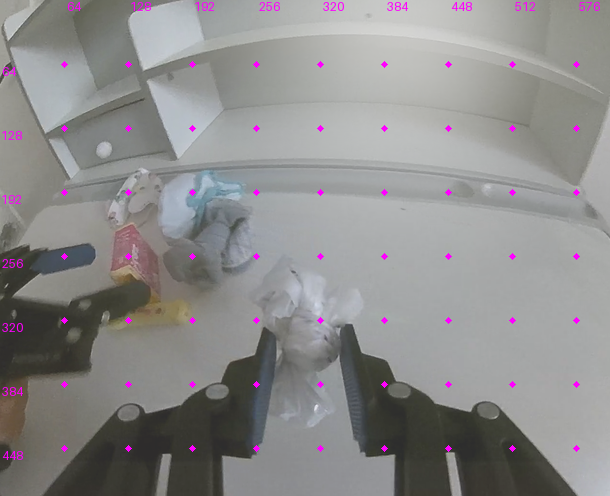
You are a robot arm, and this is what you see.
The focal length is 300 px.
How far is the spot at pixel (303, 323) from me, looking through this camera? Somewhere near 0.102 m.
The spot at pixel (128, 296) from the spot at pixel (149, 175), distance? Somewhere around 0.190 m.
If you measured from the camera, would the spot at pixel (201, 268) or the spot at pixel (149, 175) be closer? The spot at pixel (201, 268) is nearer the lens.
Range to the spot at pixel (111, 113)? Roughly 0.290 m from the viewpoint.
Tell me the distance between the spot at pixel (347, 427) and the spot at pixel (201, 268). Straight line: 0.125 m.
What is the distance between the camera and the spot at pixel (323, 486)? Roughly 0.109 m from the viewpoint.
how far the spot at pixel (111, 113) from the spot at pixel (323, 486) I'd say 0.430 m.
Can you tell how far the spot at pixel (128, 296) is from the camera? Close to 0.141 m.
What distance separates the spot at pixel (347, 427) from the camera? It's about 0.129 m away.
